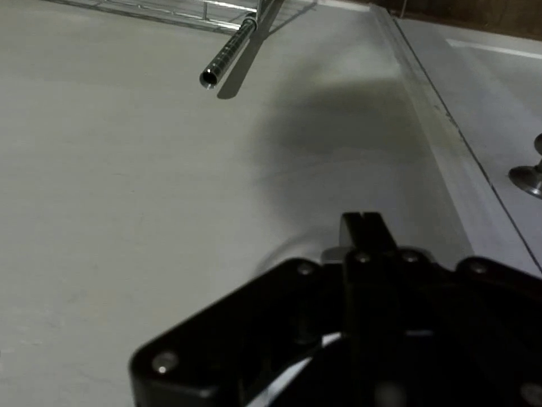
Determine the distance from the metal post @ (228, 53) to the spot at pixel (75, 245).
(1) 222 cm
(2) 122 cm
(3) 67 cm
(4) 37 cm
4

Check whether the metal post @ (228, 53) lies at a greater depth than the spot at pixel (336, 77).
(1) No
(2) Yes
1

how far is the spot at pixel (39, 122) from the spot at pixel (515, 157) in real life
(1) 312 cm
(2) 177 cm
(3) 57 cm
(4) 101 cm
3

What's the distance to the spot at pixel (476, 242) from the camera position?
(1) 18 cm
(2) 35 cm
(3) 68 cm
2

